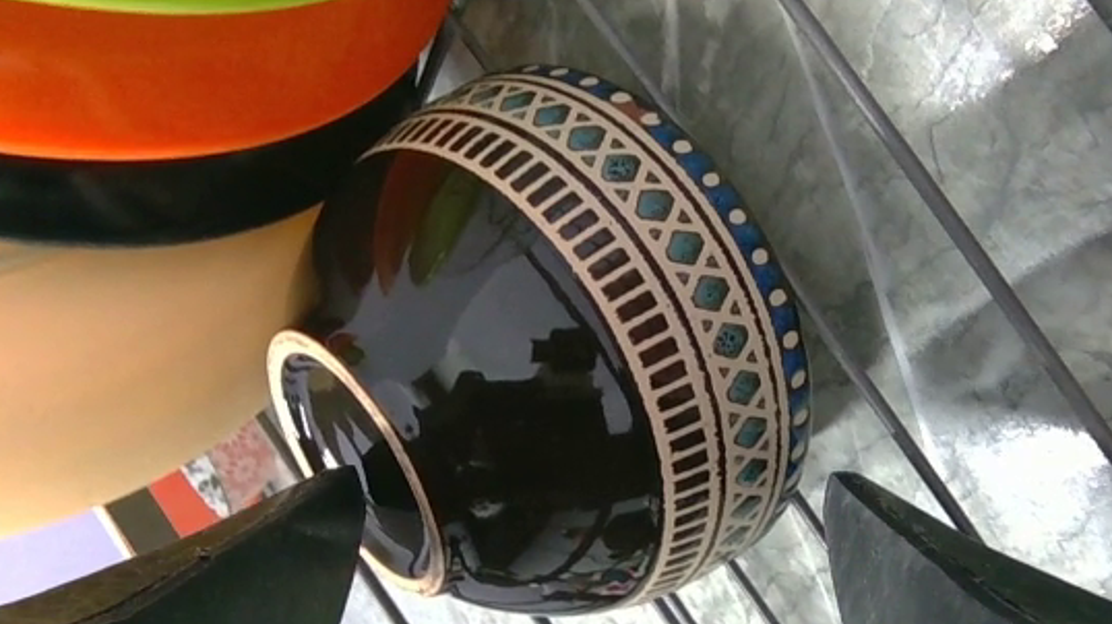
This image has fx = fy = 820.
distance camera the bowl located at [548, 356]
121 mm.
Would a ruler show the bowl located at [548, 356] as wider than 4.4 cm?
Yes.
